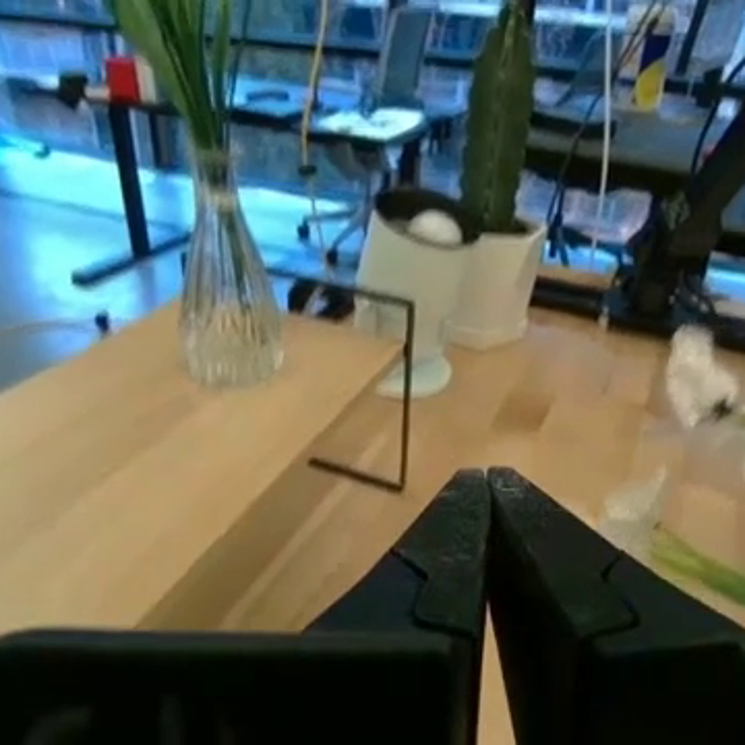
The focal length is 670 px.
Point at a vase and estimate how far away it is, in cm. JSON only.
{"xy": [228, 303], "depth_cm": 42.7}
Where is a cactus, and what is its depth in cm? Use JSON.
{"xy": [499, 102], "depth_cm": 69.6}
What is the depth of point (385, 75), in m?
3.007
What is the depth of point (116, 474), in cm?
35.7
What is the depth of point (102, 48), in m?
4.223
